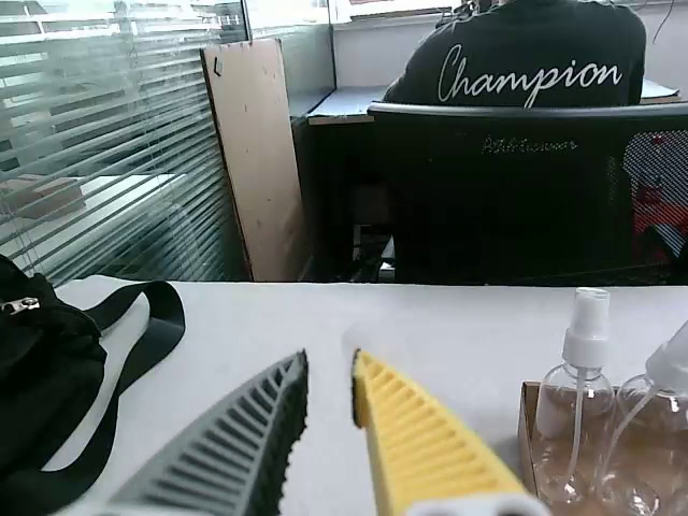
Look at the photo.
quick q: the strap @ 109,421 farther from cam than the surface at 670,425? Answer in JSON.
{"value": true}

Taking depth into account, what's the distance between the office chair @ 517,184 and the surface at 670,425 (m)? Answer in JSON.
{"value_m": 0.413}

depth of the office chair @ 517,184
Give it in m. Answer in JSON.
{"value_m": 0.637}

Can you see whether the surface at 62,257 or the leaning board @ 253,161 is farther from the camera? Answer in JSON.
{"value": "leaning board @ 253,161"}

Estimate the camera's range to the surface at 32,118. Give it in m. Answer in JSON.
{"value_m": 0.684}

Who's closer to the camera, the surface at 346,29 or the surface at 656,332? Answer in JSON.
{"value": "surface at 656,332"}

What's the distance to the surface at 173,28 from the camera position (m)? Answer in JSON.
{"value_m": 1.006}

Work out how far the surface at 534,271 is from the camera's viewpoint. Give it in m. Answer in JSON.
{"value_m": 0.712}

